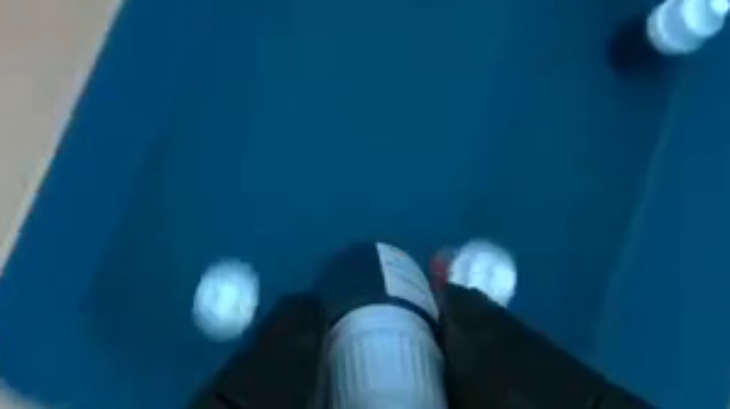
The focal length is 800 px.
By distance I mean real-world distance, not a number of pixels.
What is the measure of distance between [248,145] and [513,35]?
0.328 feet

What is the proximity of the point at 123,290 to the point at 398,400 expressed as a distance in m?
0.18

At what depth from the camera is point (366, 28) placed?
271mm

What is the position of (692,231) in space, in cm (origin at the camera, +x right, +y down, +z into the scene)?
(10.0, 0.8, 25.2)

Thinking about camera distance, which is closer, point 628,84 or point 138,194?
point 138,194

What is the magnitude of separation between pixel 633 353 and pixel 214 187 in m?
0.14

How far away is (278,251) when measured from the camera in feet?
0.85

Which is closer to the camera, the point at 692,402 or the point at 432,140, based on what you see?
the point at 692,402

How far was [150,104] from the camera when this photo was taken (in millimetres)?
252

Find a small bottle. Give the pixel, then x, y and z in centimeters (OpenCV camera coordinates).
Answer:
(383, 371), at (0.2, 1.9, 9.0)

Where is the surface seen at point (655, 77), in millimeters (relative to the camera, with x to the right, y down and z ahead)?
(101, -45, 286)

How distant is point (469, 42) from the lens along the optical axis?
27.7 centimetres

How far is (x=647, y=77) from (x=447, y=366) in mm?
222

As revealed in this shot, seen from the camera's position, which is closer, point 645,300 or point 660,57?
point 645,300

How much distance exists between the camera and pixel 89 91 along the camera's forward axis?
0.20m

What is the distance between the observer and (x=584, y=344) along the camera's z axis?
10.78 inches

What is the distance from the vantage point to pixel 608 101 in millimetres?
283

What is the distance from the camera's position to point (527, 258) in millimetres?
273
